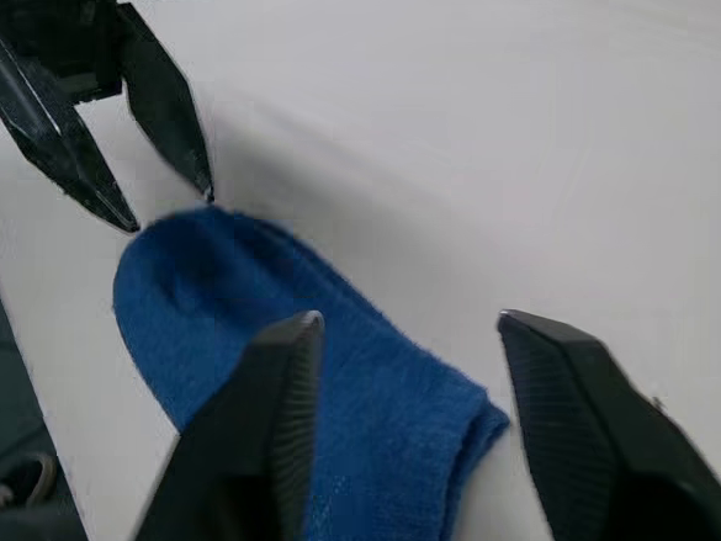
Input: From the camera's viewpoint, is pixel (493, 425) closer in than pixel (308, 215)?
Output: yes
Input: What's the depth of pixel (51, 359) in this frame?
Output: It's roughly 19.9 centimetres from the lens.
Input: If I'm looking through this camera, how far away is pixel (470, 463)?
Output: It's about 13.9 centimetres away.
